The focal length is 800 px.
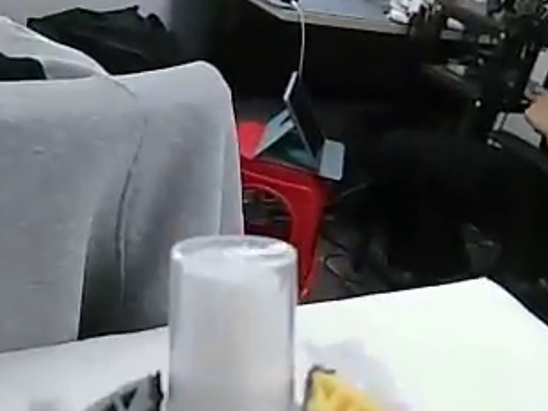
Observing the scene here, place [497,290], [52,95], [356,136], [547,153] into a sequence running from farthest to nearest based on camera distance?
[356,136] → [547,153] → [497,290] → [52,95]

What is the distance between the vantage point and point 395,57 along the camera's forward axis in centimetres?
238.5

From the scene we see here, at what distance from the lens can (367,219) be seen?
221.8 centimetres

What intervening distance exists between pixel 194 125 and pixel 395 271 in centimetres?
161.1

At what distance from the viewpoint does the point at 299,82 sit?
2.125 metres

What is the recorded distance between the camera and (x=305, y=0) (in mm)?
2250

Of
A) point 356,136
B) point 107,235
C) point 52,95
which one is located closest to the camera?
point 52,95

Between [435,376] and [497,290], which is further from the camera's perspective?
[497,290]

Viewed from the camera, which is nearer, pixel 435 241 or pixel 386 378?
pixel 386 378

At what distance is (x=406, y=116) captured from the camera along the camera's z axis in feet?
7.893

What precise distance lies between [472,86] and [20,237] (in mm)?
1803

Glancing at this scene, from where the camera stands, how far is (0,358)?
0.548m

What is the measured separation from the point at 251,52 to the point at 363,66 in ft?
1.196

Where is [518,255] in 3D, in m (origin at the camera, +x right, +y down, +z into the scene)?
(0.567, 0.116, 1.876)

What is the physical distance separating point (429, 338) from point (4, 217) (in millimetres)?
372

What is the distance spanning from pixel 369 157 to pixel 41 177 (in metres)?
1.616

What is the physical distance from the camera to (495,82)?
2.152m

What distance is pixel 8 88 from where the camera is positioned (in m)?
0.500

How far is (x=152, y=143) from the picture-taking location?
0.599m

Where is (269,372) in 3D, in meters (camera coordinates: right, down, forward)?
(-0.001, 0.024, 0.113)

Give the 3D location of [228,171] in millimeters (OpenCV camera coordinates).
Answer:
(-38, -28, 663)

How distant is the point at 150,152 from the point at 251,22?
1.949 m

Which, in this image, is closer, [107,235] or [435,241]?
[107,235]
